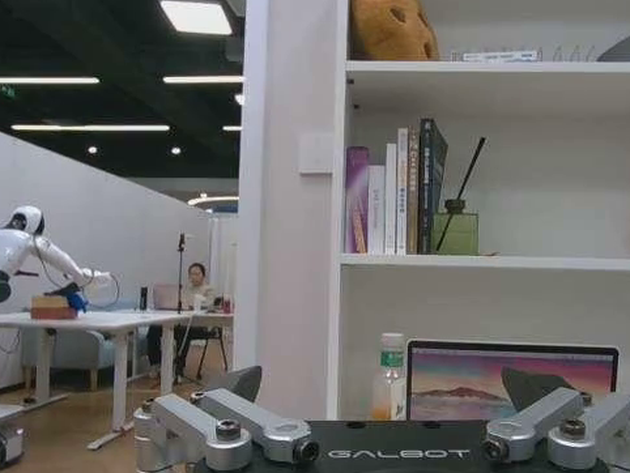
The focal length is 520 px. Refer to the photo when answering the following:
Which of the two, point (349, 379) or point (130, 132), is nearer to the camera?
point (349, 379)

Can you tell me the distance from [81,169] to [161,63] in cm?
205.4

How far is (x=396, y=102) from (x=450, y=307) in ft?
1.48

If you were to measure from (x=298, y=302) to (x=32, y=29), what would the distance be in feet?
21.20

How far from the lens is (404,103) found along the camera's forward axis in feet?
3.53

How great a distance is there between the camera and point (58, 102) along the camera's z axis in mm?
7316

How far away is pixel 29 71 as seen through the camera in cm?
681.5

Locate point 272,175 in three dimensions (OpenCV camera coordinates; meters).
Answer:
(-0.095, -0.138, 1.190)

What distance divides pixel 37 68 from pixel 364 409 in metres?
7.19

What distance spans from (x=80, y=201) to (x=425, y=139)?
16.349 feet

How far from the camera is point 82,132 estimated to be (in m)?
7.33

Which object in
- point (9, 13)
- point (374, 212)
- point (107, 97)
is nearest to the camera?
point (374, 212)

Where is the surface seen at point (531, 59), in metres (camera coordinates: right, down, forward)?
(0.414, -0.339, 0.961)

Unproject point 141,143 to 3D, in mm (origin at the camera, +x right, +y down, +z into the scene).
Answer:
(-2324, -1256, 7168)

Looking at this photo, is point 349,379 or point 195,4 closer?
point 349,379

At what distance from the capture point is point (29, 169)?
4.69 m

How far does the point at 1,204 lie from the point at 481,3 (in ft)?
14.27

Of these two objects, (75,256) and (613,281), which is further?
(75,256)

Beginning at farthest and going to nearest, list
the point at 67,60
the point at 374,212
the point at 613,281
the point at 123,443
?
the point at 67,60 → the point at 123,443 → the point at 613,281 → the point at 374,212

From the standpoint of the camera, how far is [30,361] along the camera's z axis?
174.70 inches

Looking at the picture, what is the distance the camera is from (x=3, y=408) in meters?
2.80

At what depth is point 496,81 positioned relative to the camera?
0.93 meters

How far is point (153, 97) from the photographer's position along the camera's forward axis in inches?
268.85
